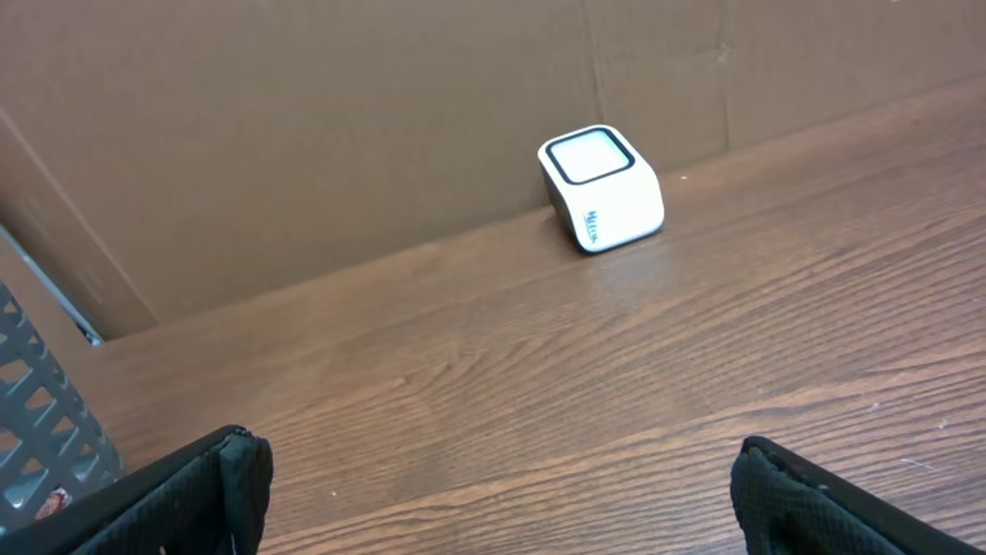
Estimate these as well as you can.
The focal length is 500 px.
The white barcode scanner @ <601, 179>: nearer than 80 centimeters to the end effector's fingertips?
Yep
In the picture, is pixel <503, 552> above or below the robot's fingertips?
Below
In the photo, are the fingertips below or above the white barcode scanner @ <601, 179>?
Below
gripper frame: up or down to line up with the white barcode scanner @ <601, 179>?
Down
